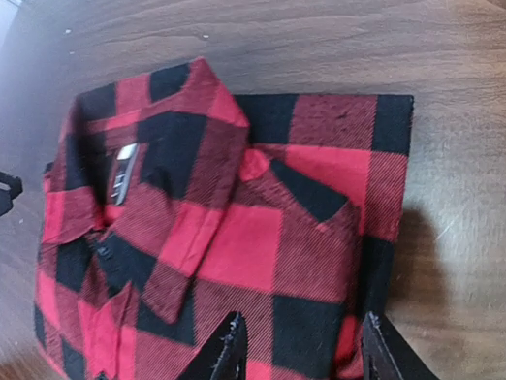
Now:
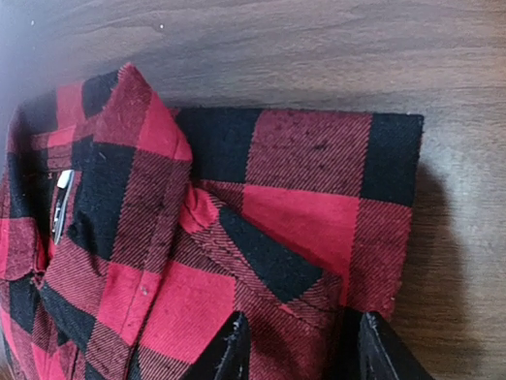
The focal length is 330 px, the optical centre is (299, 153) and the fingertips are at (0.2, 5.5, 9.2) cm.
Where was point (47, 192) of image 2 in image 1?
[103, 167]
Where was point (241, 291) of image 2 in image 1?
[286, 219]
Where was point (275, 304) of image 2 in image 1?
[312, 226]
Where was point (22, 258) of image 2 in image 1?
[79, 221]
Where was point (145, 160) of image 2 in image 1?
[215, 125]
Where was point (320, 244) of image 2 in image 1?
[343, 185]
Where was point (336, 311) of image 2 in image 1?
[357, 237]
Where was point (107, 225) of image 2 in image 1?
[182, 173]
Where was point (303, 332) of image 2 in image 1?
[334, 246]
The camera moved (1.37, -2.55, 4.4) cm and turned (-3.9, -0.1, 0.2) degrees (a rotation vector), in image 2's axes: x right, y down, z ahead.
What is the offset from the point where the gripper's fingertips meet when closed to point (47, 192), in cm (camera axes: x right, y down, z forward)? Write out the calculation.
Match in image 1: (103, 167)
Lens distortion: too large to triangulate
Depth by eye ≈ 14.3 cm
Right of the camera ≈ -13.9 cm
Down from the camera ≈ 2.2 cm
Offset = (right, down, depth) − fingertips = (-13.9, 2.2, 14.3) − (0.2, 5.5, 9.2) = (-14.1, -3.3, 5.1) cm
If I closed now, would that point be between the fingertips? no
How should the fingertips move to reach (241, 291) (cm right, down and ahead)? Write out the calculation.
Match in image 1: (286, 219)
Lens distortion: too large to triangulate
Depth by eye ≈ 9.8 cm
Right of the camera ≈ -1.9 cm
Down from the camera ≈ 4.4 cm
Offset = (right, down, depth) − fingertips = (-1.9, 4.4, 9.8) − (0.2, 5.5, 9.2) = (-2.1, -1.1, 0.6) cm
If I closed now, would that point be between the fingertips? maybe
